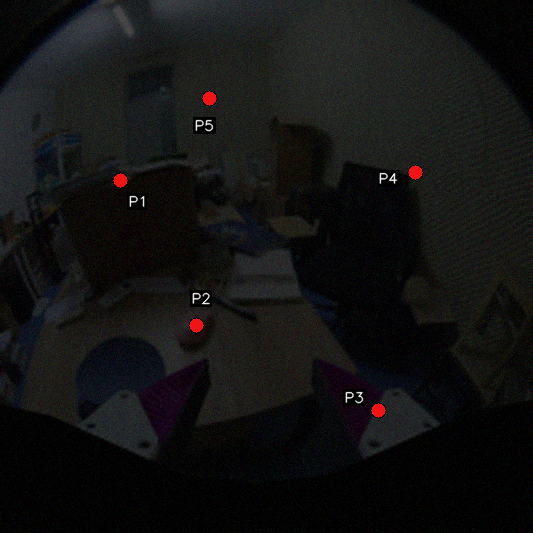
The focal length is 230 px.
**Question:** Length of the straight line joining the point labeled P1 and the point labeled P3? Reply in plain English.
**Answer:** Straight-line distance, the point labeled P1 to the point labeled P3: 71.5 cm.

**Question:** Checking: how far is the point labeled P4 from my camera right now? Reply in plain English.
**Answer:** The camera's distance to the point labeled P4 comes out to 117.1 cm.

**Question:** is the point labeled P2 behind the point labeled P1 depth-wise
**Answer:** No.

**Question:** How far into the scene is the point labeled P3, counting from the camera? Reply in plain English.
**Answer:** The distance between the lens and the point labeled P3 is 8.2 cm.

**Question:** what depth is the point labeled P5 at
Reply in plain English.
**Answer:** From the lens, the point labeled P5 is about 304.5 cm away.

